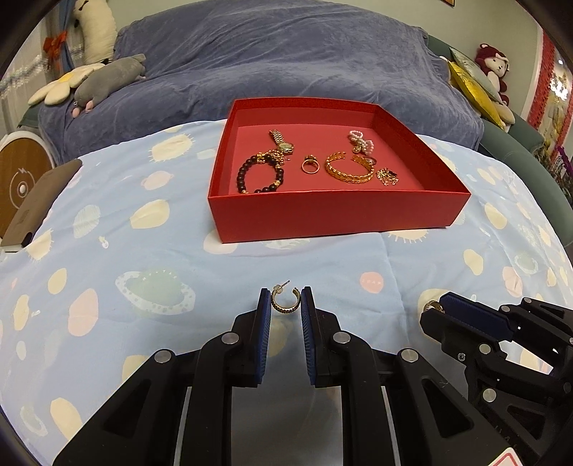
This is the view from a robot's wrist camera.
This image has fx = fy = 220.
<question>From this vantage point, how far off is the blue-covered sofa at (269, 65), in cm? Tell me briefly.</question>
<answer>Roughly 72.4 cm from the viewpoint.</answer>
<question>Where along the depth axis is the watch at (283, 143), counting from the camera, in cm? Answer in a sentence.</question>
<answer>The depth is 27.2 cm.</answer>
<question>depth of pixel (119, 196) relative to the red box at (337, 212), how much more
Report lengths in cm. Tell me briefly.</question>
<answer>By about 4.4 cm.</answer>
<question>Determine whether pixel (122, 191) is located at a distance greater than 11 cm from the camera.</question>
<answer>yep</answer>
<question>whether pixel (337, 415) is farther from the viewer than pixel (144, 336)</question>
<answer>nope</answer>
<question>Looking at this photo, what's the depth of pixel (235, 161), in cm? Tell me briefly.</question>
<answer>Approximately 25.3 cm.</answer>
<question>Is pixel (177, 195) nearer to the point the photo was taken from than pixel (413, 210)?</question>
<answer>nope</answer>
